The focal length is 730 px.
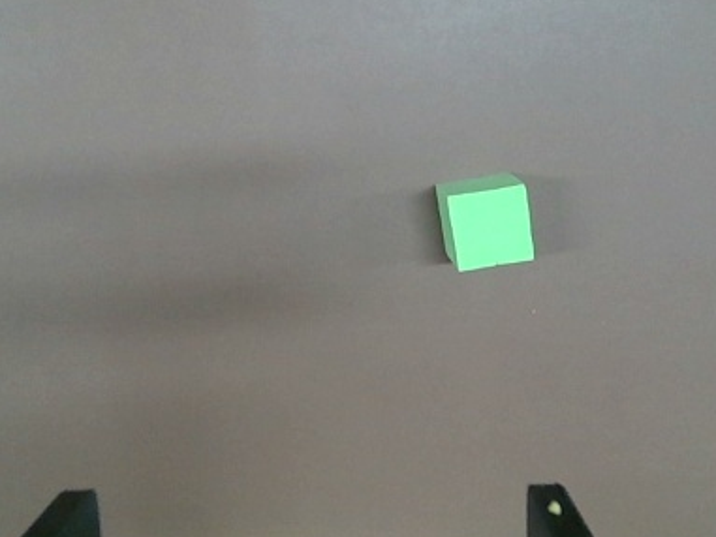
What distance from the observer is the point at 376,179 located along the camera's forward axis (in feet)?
1.934

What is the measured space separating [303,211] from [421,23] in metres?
0.176

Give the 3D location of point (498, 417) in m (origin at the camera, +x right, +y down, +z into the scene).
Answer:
(0.125, 0.132, 0.651)

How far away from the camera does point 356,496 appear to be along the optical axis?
0.674 metres

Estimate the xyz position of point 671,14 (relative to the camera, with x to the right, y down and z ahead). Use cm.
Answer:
(24.4, -19.8, 55.1)

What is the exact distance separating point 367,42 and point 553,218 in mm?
209

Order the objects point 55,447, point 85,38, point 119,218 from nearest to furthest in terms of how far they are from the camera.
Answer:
point 85,38
point 119,218
point 55,447

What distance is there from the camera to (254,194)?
594 millimetres

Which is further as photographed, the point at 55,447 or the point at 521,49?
the point at 55,447

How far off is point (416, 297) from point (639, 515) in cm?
29.9

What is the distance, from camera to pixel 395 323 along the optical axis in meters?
0.626

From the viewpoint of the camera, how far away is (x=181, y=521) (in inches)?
26.86

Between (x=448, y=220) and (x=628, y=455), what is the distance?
290mm

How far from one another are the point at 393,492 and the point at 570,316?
0.227 m

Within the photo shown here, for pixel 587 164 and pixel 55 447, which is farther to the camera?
pixel 55 447

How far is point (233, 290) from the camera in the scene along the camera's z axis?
617 mm

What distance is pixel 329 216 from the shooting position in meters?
0.599

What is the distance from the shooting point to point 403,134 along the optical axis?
0.579 metres

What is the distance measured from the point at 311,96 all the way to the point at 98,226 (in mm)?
207

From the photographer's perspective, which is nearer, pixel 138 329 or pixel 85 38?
pixel 85 38

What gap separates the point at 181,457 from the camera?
66.3cm

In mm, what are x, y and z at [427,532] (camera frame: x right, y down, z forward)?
(64, 244, 684)

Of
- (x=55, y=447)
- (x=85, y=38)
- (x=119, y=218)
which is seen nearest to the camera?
(x=85, y=38)
